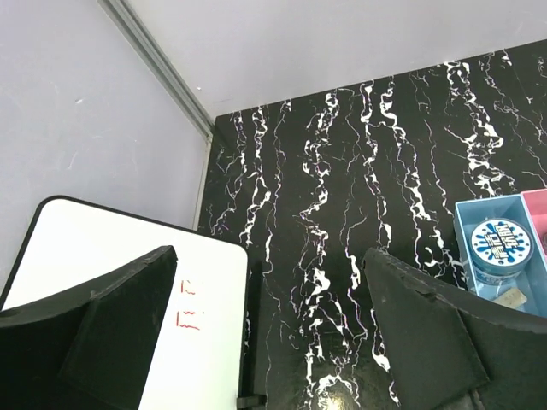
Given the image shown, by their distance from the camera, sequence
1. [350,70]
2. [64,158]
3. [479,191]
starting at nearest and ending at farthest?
[64,158] → [479,191] → [350,70]

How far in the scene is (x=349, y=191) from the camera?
572 millimetres

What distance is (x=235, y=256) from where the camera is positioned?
53.0cm

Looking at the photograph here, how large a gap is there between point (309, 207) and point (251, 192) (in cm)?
12.4

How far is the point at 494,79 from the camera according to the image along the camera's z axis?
582 millimetres

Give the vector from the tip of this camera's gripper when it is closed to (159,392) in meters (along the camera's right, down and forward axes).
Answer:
(-0.137, 0.203, 0.249)

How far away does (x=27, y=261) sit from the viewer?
367mm

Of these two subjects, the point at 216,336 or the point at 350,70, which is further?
the point at 350,70

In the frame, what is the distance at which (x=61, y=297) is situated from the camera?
0.276 ft

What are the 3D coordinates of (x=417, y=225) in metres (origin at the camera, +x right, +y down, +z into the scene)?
(0.217, 0.027, 0.506)

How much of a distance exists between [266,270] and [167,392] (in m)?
0.23

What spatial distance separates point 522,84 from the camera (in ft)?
1.83

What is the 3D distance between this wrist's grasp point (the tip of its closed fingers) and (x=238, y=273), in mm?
385

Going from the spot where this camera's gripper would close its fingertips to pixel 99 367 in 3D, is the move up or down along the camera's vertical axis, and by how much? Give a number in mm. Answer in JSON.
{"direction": "down", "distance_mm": 22}

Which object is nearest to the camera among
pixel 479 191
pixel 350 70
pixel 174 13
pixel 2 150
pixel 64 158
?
pixel 2 150

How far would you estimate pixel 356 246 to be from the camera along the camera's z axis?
0.52m

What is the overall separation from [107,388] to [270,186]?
55.4 cm

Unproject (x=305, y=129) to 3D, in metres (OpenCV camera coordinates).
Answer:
(0.062, -0.159, 0.673)

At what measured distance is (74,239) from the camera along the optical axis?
1.325 feet

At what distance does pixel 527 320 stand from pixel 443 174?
20.36 inches

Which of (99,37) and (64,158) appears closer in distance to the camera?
(64,158)

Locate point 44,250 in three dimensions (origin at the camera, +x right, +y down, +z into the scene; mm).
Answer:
(-266, 49, 380)

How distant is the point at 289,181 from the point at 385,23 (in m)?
0.32

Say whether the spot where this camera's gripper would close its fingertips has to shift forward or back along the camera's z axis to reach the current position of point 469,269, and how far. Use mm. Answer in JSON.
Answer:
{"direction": "forward", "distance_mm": 250}

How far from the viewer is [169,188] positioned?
25.08 inches

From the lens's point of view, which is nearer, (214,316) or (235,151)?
(214,316)

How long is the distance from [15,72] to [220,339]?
0.42 meters
